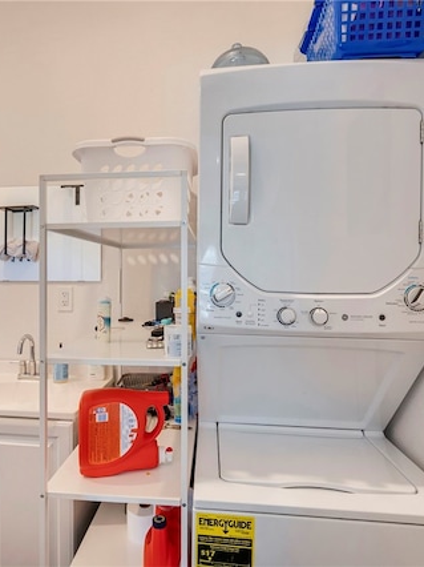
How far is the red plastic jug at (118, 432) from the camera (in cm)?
102.5
